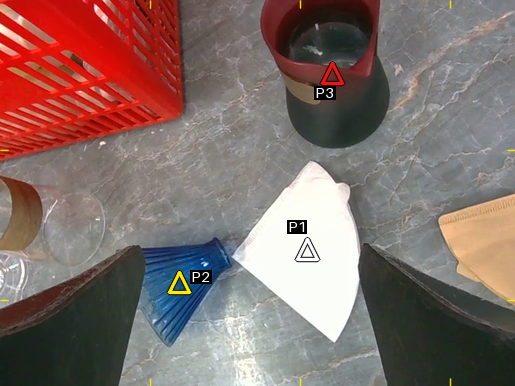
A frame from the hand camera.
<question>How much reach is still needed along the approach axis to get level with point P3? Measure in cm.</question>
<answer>About 12.6cm</answer>
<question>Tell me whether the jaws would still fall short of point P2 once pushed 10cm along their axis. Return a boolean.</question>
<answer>False</answer>
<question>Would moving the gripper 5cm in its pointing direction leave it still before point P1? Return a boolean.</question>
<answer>True</answer>
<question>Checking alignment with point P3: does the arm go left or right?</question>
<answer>Right</answer>
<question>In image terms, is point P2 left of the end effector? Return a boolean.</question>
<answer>True</answer>
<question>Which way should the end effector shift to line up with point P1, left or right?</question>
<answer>Right</answer>
